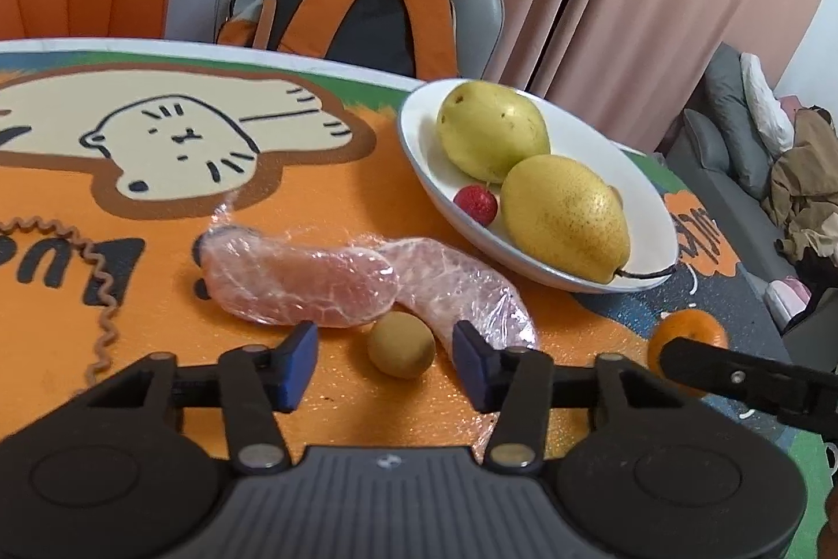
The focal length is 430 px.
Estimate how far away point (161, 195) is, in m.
0.209
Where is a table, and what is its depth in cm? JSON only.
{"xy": [45, 305], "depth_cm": 14.4}
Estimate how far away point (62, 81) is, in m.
0.261
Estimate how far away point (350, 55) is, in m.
0.543
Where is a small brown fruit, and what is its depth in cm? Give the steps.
Pixel: (401, 344)
Endpoints: (380, 371), (421, 321)
Span in pixels = √((421 - 380)² + (371 - 321)²) = 65 px
Real span ≈ 2.6 cm
Distance from the camera = focal length · real span / span in pixels = 430 · 2.6 / 65 = 17.2 cm
